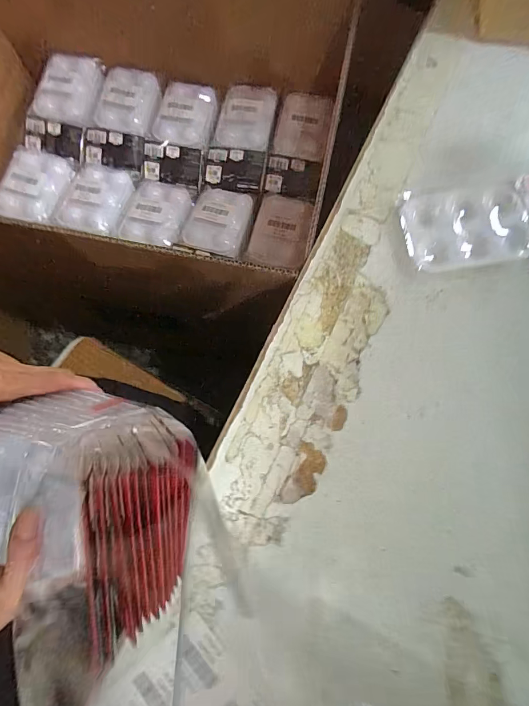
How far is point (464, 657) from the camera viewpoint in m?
0.274

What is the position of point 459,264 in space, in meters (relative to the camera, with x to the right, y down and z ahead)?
(0.193, -0.087, 0.349)

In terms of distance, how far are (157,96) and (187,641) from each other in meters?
0.760

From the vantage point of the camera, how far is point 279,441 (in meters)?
0.325

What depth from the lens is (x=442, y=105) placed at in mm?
397

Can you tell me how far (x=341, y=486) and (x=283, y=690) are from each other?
0.518ft

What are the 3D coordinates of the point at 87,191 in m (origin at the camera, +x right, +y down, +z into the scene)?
(-0.274, -0.252, 0.598)

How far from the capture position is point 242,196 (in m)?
0.596

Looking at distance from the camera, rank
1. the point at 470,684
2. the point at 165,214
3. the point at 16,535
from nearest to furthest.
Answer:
the point at 16,535, the point at 470,684, the point at 165,214

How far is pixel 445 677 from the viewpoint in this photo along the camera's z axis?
0.272 metres

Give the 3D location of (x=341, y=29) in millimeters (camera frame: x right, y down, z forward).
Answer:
(120, -492, 561)

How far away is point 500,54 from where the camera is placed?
40.9 centimetres

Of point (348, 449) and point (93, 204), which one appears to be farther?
point (93, 204)

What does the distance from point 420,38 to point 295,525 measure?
0.548 m

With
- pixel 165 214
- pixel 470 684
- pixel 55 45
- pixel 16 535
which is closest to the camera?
pixel 16 535

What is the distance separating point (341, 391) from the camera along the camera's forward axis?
0.334 meters

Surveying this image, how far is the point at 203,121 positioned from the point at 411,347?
1.730ft

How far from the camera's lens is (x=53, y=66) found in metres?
0.656

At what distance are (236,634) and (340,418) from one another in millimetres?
193

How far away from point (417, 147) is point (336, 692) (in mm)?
508

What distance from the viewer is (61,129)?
65.2 centimetres

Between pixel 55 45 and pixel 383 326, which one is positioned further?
pixel 55 45
